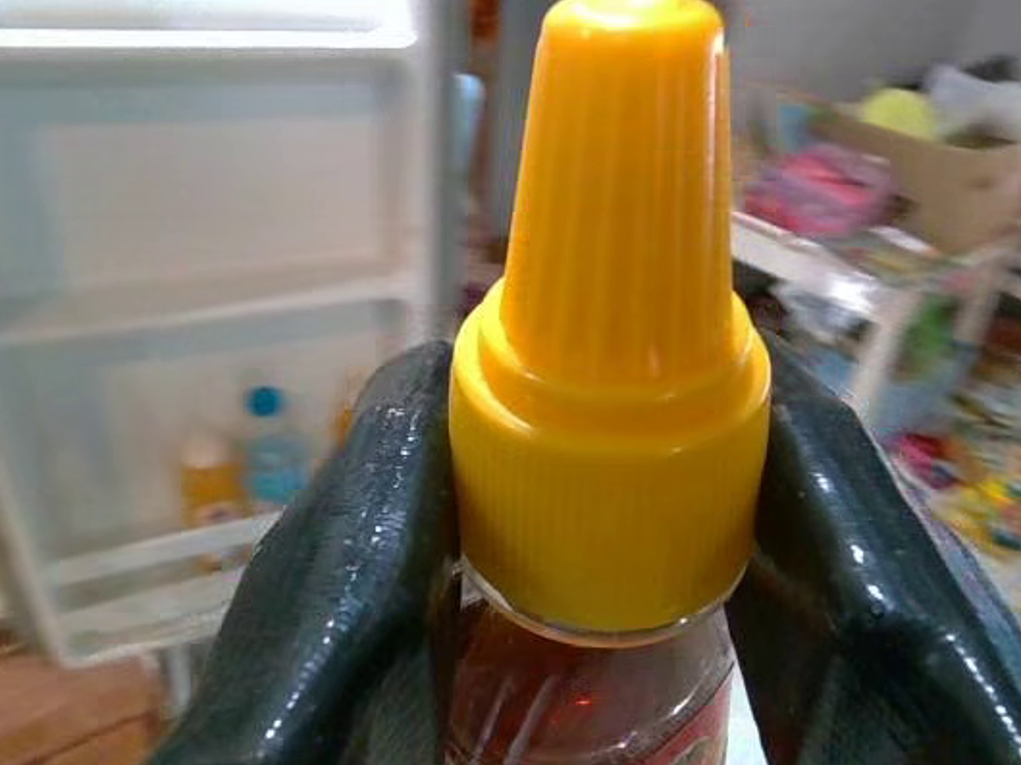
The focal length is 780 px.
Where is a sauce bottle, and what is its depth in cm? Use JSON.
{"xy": [605, 336], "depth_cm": 6.0}
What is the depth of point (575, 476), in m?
0.063
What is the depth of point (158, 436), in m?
0.704
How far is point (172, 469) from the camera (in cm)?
72.4
